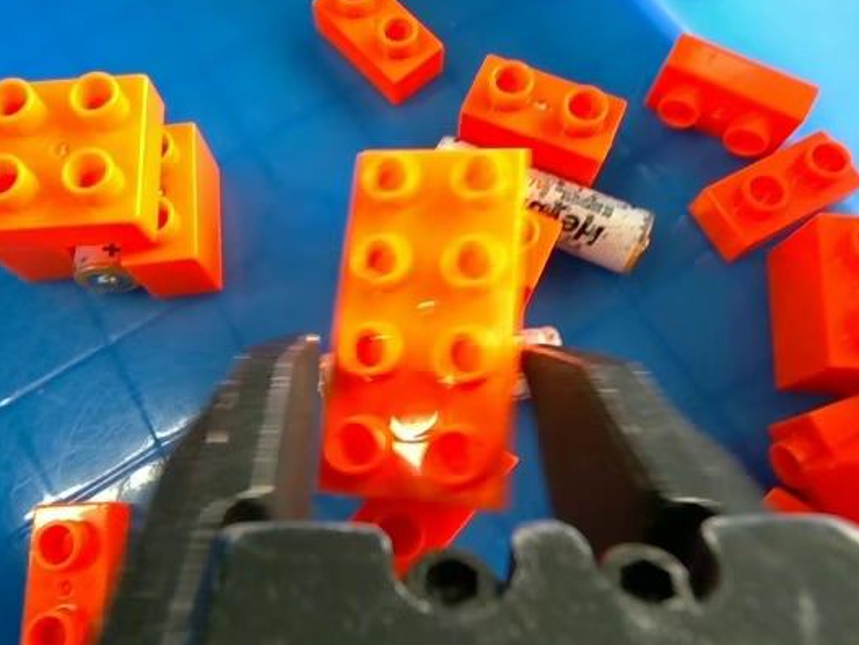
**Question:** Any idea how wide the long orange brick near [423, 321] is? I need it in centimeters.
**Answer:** 3.2

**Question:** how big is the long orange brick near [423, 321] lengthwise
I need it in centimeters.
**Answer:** 6.4

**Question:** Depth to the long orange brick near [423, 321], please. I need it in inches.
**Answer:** 4.4

